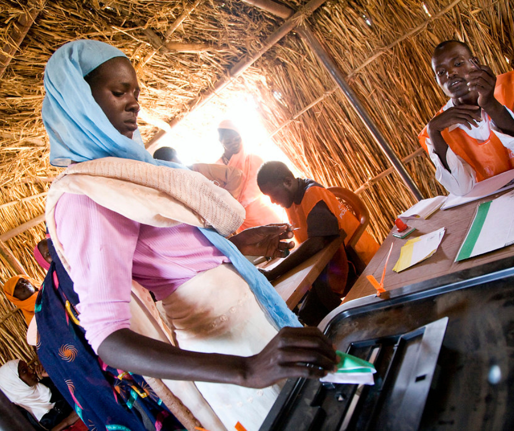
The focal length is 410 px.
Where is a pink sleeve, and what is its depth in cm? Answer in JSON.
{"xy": [98, 262], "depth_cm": 67.6}
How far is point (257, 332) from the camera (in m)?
0.829
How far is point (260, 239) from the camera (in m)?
1.195
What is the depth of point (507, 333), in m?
0.532
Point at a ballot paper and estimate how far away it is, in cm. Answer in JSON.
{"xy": [351, 371], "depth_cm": 57.8}
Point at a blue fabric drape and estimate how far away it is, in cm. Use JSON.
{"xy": [105, 140], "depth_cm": 81.3}
